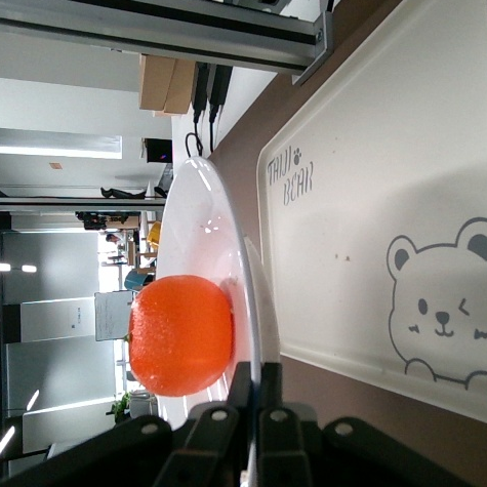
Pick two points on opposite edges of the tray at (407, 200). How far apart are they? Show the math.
Actual size ≈ 26.9 cm
Opposite edges: (366, 39), (419, 400)
Size in pixels = √((419 - 366)² + (400 - 39)²) = 365 px
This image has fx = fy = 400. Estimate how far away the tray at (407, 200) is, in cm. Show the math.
Distance = focal length · actual size / size in pixels = 400 · 26.9 / 365 = 29.5 cm
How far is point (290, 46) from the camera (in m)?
0.385
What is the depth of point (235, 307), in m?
0.235
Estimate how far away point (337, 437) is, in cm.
10.6
